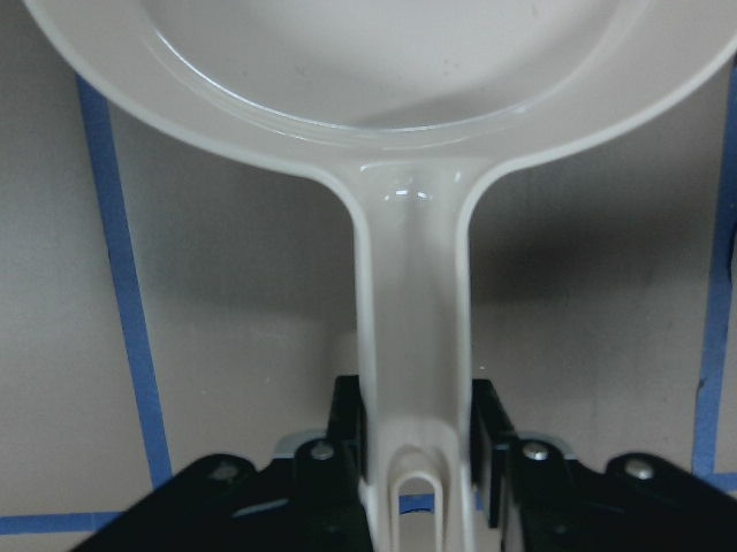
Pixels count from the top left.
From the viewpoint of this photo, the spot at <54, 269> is 21 cm away.
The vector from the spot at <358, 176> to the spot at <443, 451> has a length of 8 cm.
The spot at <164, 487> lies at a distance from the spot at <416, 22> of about 16 cm.
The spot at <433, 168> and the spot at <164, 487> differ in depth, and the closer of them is the spot at <164, 487>.
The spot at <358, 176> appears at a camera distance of 15 cm.
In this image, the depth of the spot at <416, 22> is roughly 18 cm.
